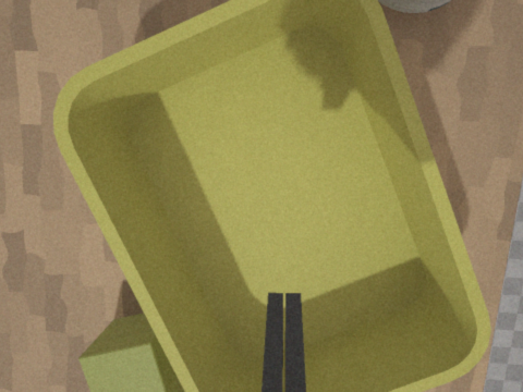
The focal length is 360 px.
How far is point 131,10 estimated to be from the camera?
0.221 meters

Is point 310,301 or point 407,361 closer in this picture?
point 407,361

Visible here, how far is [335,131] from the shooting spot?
0.223 metres

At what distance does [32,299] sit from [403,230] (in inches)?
10.10

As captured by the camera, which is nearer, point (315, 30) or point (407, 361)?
point (407, 361)

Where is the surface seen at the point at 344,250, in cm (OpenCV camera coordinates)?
(5.5, 3.6, 23.6)

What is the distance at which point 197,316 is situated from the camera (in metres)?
0.219

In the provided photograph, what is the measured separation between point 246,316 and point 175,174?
108mm

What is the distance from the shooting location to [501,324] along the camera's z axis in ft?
3.253

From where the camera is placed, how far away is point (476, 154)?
223 millimetres

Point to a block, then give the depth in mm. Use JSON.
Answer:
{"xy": [129, 360], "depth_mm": 211}

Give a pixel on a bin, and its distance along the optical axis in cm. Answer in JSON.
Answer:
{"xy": [277, 197], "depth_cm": 23.2}

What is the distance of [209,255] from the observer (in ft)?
0.793

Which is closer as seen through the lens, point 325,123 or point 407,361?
point 407,361

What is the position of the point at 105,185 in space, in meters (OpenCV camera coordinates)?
(-0.076, -0.005, 0.180)

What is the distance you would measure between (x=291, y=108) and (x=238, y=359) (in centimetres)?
17.1

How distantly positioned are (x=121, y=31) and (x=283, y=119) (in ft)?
0.366

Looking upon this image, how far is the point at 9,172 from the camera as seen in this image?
24.4 cm

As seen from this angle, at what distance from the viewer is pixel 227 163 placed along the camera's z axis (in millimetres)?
231
